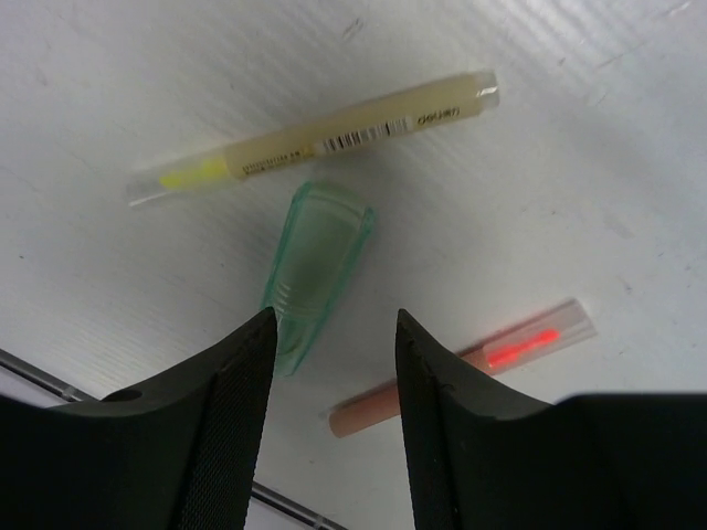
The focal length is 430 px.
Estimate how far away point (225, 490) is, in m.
0.090
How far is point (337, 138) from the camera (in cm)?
12.5
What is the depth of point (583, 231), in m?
0.141
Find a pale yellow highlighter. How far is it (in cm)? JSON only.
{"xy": [460, 96], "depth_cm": 11.7}
